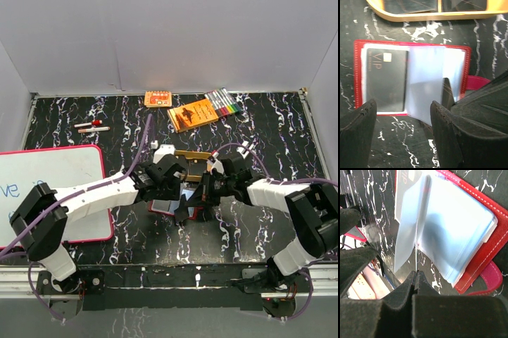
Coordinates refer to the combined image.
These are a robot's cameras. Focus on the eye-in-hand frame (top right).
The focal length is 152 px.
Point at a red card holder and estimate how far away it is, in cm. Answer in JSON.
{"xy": [358, 77], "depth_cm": 20.2}
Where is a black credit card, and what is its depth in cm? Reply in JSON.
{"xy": [386, 80], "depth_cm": 20.1}
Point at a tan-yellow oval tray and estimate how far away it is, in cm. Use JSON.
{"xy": [442, 14], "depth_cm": 16.9}
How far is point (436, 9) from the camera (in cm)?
17.6
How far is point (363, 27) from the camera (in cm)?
19.1
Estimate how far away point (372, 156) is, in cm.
23.8
